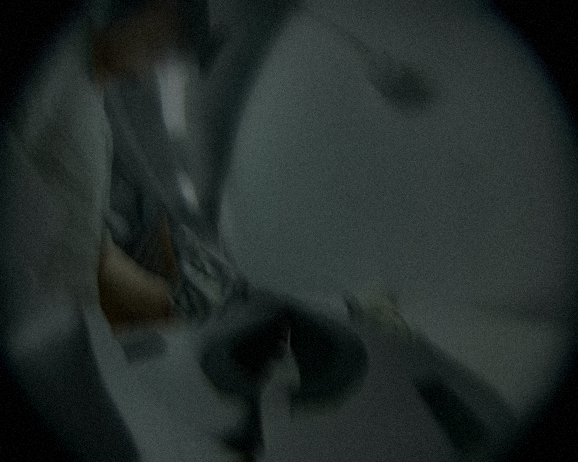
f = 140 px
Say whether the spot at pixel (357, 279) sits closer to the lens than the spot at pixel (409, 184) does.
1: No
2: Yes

1: No

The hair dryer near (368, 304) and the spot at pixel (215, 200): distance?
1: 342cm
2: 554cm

1: 342cm

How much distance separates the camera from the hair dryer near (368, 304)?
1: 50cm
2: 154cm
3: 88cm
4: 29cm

4: 29cm

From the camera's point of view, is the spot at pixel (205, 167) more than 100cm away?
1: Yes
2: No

1: Yes

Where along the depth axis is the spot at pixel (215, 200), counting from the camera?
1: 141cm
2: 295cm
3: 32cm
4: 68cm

2: 295cm

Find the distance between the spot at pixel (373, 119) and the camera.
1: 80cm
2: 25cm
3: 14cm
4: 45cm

2: 25cm

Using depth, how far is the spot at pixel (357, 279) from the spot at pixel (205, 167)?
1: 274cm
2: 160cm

1: 274cm

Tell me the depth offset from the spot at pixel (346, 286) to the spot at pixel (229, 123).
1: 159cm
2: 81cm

2: 81cm

